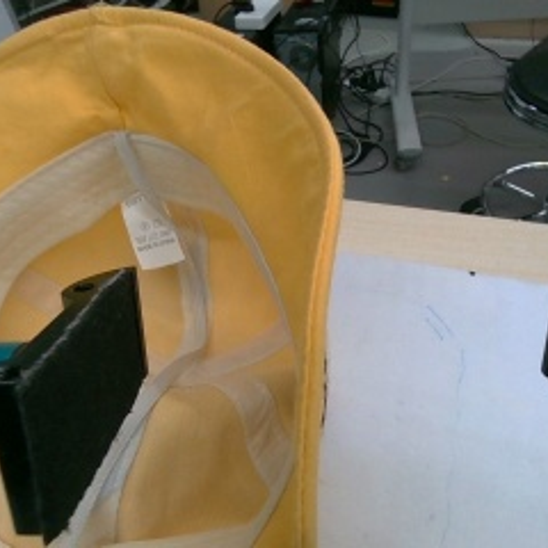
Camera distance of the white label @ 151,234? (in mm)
211 mm
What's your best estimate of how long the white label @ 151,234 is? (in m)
0.03 m
